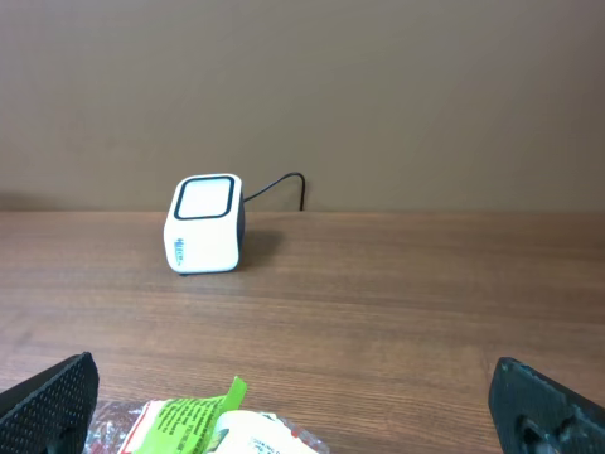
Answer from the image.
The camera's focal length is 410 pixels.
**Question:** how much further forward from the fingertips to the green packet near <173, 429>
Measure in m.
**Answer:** 0.110 m

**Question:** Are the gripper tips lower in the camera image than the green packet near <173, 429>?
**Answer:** no

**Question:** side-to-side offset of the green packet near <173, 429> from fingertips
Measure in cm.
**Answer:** 7.7 cm to the left

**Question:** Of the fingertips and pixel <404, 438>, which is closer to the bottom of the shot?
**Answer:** pixel <404, 438>

